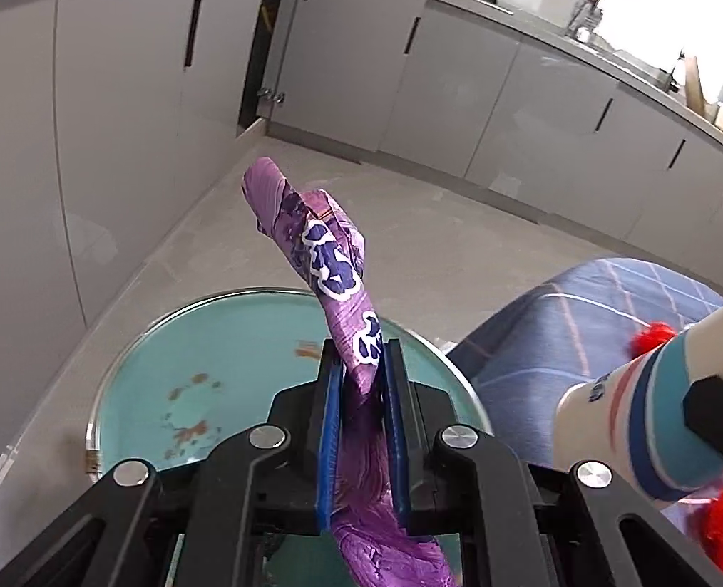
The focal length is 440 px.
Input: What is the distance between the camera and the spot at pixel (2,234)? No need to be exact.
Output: 44cm
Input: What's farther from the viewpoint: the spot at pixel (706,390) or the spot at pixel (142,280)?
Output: The spot at pixel (142,280)
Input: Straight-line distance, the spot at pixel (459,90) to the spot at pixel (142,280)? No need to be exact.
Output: 128cm
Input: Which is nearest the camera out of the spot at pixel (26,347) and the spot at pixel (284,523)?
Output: The spot at pixel (284,523)
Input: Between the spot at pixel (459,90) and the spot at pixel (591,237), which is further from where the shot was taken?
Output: The spot at pixel (591,237)
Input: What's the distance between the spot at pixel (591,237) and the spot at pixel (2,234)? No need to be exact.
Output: 209cm
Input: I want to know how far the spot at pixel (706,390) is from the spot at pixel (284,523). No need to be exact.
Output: 12cm
